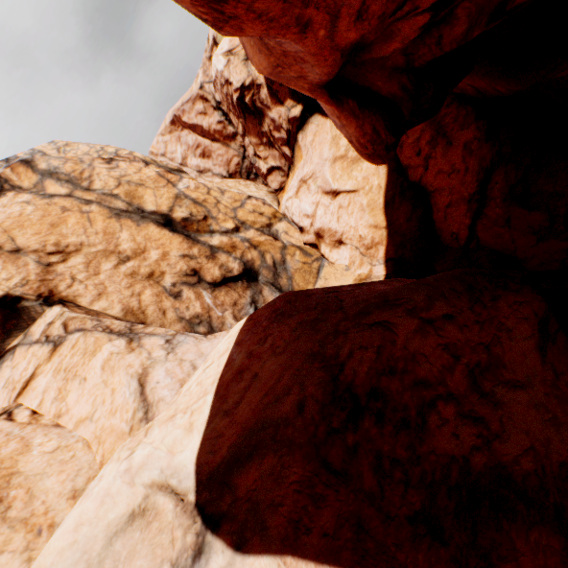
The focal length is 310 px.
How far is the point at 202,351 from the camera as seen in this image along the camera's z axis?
9471 mm

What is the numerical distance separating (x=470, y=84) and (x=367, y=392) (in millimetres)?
14169

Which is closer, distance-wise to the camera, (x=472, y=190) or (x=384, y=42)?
(x=384, y=42)

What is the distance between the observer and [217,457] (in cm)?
191

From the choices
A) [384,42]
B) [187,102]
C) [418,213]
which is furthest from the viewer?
[187,102]

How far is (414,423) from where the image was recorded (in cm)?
206

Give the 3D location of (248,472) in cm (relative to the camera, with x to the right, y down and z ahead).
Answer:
(-20, 105, 169)

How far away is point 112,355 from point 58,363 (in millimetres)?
2367

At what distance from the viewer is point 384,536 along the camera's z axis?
1.72m

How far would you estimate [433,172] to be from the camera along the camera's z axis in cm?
1487

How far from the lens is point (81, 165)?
1700 cm

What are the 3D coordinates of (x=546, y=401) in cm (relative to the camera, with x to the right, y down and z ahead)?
(210, 94, 241)

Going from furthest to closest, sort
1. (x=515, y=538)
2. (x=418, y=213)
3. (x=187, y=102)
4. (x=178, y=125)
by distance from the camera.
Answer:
1. (x=178, y=125)
2. (x=187, y=102)
3. (x=418, y=213)
4. (x=515, y=538)

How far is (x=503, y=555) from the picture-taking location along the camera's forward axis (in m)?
1.93

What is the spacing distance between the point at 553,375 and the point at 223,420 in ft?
8.82

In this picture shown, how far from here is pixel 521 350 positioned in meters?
2.45

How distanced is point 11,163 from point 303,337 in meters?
20.9

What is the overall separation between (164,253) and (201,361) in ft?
27.8

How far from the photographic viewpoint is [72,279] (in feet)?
42.7

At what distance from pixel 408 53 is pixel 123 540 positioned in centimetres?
791

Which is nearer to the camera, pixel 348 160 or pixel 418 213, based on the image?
pixel 418 213

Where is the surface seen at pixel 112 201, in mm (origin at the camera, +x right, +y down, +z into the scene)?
(-8908, -4305, 16210)

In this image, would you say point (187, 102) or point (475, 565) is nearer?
point (475, 565)
